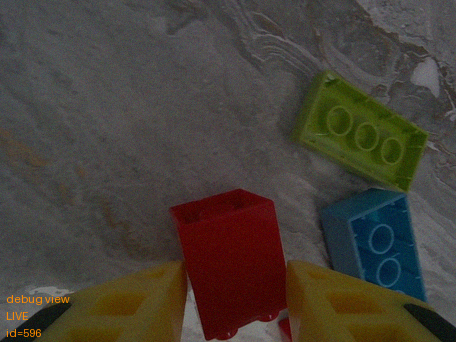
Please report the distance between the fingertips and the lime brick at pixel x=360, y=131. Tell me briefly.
Around 3.4 in to the lime brick at pixel x=360, y=131.

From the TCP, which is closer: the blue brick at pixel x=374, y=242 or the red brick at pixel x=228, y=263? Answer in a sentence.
Go with the red brick.

